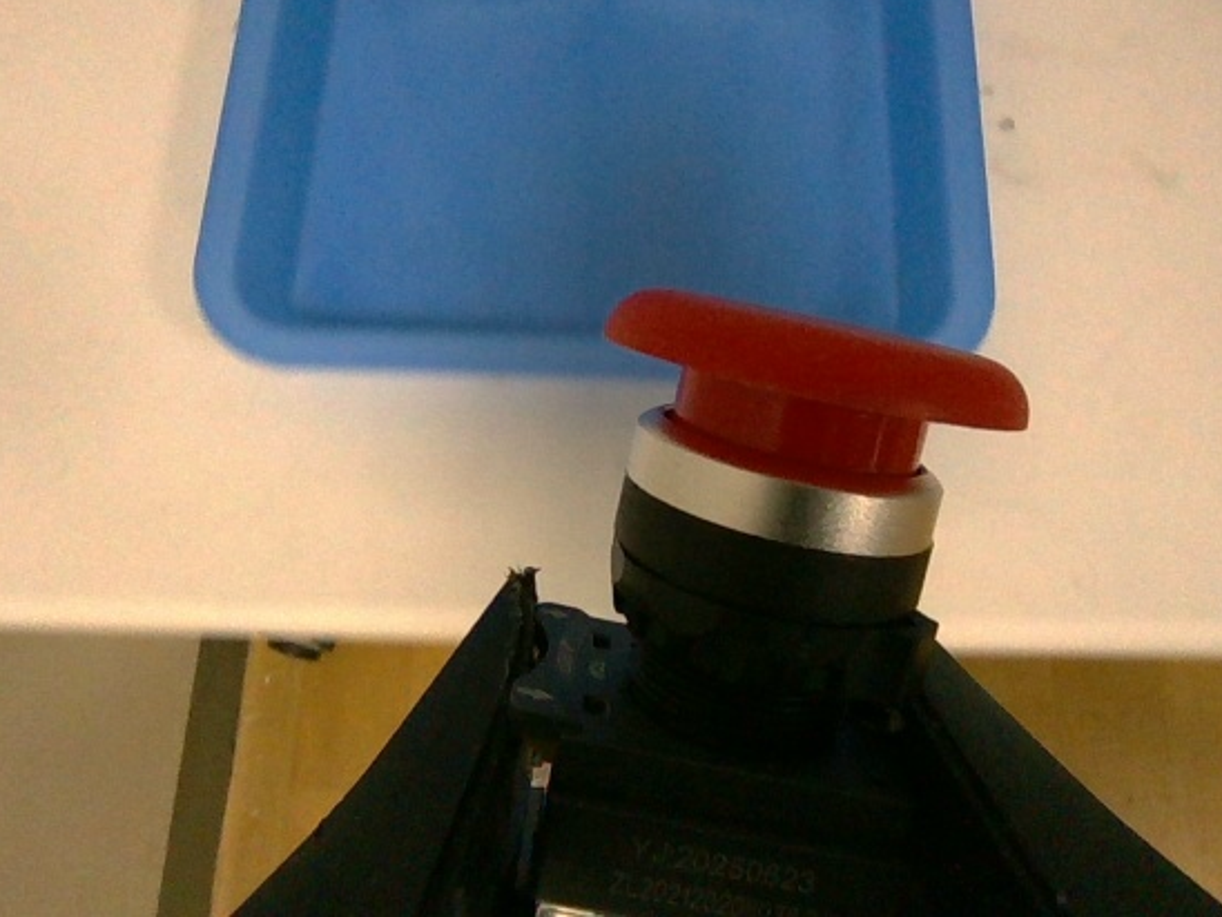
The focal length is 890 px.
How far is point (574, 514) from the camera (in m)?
0.302
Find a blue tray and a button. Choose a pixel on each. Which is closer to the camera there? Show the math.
Blue tray: pixel (605, 181), depth ≈ 33.2 cm
Button: pixel (808, 449), depth ≈ 7.6 cm
Depths: 7.6 < 33.2
Closer to the camera: button
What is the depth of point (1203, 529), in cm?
29.8
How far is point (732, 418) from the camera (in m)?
0.078
